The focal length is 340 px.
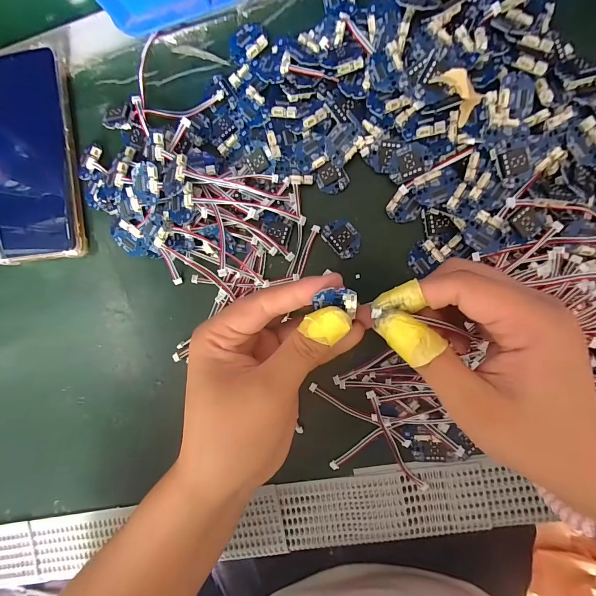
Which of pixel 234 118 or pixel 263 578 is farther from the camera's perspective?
pixel 263 578

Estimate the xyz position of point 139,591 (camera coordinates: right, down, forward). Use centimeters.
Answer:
(-8.7, 16.2, 18.6)

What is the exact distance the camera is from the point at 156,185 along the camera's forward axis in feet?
0.803

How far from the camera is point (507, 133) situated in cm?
21.5

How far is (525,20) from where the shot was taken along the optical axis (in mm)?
216

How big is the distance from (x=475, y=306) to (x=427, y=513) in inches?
7.32

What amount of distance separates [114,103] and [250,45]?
4.67 inches

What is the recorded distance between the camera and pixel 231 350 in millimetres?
174

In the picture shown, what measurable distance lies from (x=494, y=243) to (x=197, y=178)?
0.667ft

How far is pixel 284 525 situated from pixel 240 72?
13.58 inches

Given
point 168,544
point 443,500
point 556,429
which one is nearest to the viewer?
point 556,429

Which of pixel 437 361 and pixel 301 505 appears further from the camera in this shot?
pixel 301 505

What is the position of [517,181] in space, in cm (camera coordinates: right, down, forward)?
(13.7, -7.2, 21.3)

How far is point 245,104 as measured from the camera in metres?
0.260

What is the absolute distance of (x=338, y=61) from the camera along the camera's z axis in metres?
0.236

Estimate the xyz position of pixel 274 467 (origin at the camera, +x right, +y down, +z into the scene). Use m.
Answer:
(-0.013, 0.093, 0.185)

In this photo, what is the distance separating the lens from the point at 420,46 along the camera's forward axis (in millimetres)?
224

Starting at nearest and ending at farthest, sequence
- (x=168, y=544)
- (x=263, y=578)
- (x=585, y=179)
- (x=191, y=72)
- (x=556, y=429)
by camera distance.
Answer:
(x=556, y=429)
(x=168, y=544)
(x=585, y=179)
(x=191, y=72)
(x=263, y=578)

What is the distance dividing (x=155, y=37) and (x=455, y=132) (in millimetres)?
231

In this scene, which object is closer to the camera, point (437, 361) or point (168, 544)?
point (437, 361)

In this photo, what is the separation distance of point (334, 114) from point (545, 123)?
133mm

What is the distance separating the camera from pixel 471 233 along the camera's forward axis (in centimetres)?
22.4

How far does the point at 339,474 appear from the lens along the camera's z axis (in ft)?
0.840
